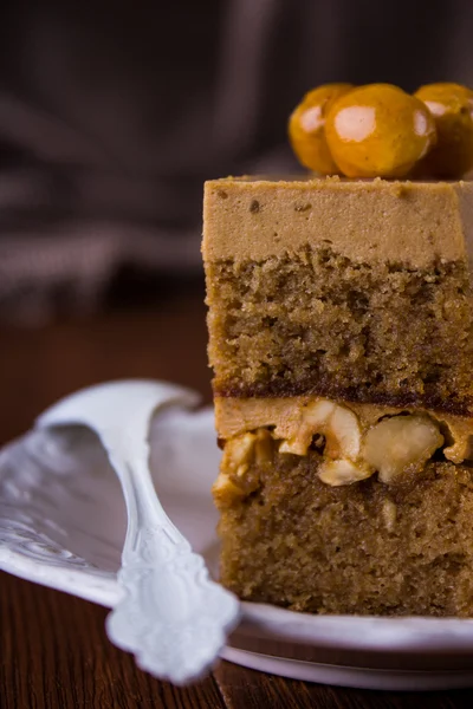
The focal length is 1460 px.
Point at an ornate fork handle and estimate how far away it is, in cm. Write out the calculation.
Position in the image: (166, 597)
Endpoints: (133, 476), (189, 680)
Size in pixels = √((189 - 133)² + (680 - 476)²) = 212 px
Real size ≈ 2.9 cm
Distance from the camera = focal length · real size / size in pixels = 1460 · 2.9 / 212 = 20.0 cm
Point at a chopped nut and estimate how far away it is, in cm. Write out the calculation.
Position in the image: (401, 444)
Endpoints: (367, 461), (438, 428)
Size in pixels = √((438 - 367)² + (461 - 428)²) = 78 px
Real size ≈ 1.2 cm
Distance from the camera = focal length · real size / size in pixels = 1460 · 1.2 / 78 = 22.5 cm
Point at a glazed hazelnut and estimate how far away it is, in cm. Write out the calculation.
Position in the image: (378, 131)
Endpoints: (325, 134), (434, 129)
Size in pixels = √((434 - 325)² + (134 - 129)²) = 109 px
Real size ≈ 1.7 cm
Distance from the camera = focal length · real size / size in pixels = 1460 · 1.7 / 109 = 22.8 cm
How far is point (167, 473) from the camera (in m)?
0.292
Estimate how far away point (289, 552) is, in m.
0.238
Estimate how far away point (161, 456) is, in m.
0.299
